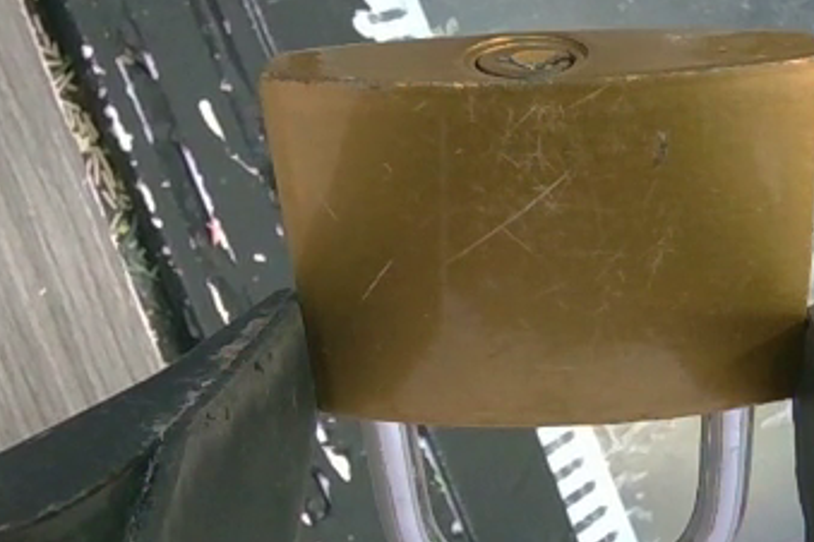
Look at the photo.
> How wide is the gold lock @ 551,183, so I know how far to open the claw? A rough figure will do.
About 6 centimeters.
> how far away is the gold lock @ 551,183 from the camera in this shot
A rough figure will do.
About 12 centimeters.
